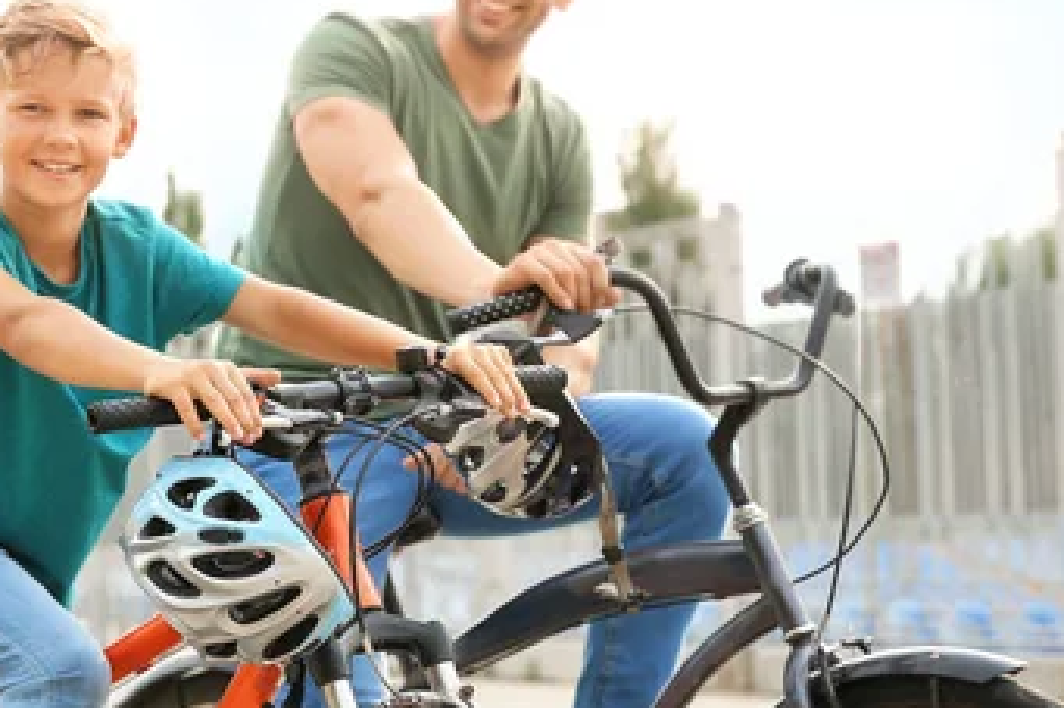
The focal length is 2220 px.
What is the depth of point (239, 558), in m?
2.37
